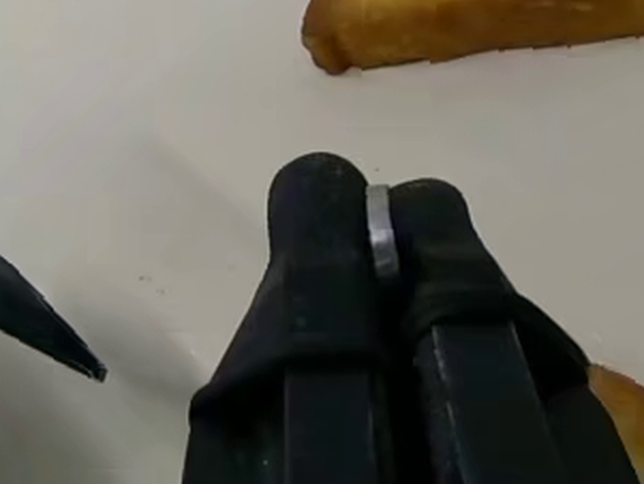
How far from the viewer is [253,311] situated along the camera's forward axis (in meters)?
0.077

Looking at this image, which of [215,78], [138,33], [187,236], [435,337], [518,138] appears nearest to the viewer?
[435,337]

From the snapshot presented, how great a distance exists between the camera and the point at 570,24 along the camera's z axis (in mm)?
232

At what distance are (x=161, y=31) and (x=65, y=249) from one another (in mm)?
112

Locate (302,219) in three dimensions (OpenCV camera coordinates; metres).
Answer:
(-0.002, -0.002, 0.087)

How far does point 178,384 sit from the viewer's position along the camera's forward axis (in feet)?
0.766

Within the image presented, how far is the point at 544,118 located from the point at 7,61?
28.5 centimetres

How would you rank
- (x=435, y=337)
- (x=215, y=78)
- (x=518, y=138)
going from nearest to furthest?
(x=435, y=337)
(x=518, y=138)
(x=215, y=78)

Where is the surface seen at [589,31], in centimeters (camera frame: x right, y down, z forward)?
(7.4, -5.8, 23.1)

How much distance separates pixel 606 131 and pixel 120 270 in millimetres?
153

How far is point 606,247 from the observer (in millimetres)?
199

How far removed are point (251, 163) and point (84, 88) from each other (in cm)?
11.9

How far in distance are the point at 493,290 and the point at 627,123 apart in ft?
0.515

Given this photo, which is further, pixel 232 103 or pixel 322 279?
pixel 232 103

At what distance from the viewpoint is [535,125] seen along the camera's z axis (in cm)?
22.8

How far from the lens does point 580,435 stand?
6.8 cm

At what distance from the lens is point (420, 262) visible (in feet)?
0.268

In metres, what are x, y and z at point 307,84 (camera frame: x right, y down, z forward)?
(-0.005, -0.054, 0.283)

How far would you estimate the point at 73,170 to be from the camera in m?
0.319

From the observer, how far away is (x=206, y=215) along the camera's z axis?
0.880 ft

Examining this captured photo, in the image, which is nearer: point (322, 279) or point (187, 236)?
point (322, 279)

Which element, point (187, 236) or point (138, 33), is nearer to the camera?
point (187, 236)

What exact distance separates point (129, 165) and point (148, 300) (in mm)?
67
